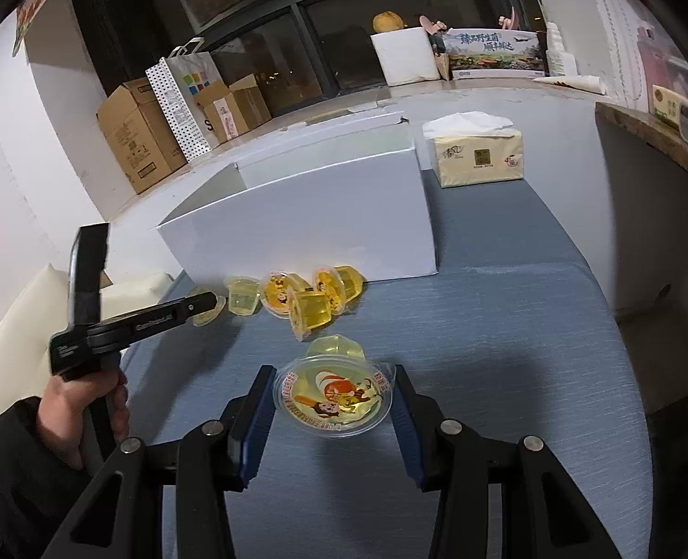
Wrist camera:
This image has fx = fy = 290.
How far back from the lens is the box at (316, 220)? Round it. Around 24 cm.
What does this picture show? A gripper holds a clear cup with a printed lid above a blue-grey table, with more small yellow cups, a white box and a tissue pack behind it.
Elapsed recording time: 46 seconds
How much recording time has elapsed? 46 seconds
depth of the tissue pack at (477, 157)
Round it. Around 34 cm.
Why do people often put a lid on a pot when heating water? A lid keeps the heat in, so the water boils sooner.
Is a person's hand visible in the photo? Yes, a hand can be seen on the left side.
